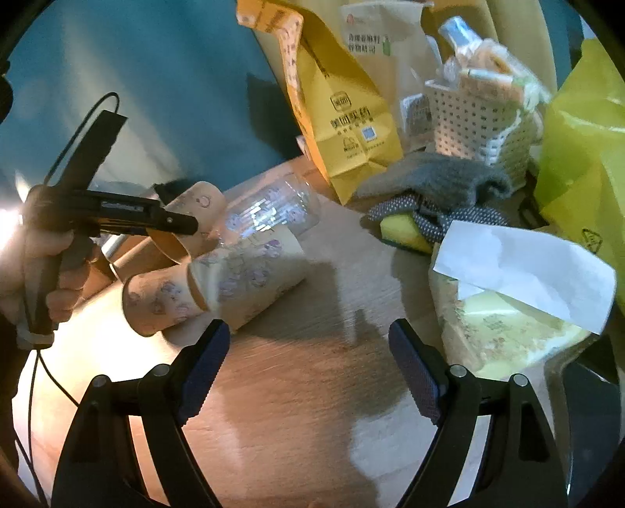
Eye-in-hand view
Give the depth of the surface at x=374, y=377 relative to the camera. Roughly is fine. about 15 cm
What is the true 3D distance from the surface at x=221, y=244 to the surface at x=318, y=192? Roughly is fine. about 15 cm
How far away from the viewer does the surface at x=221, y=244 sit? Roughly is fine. about 22 cm
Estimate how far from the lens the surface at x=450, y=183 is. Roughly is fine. about 15 cm
